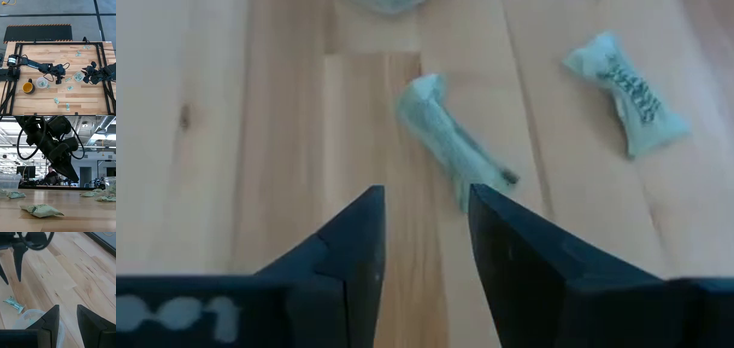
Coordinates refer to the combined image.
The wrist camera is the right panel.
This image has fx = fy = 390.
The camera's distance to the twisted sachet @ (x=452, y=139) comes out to 0.155 metres.
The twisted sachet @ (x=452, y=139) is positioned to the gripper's right.
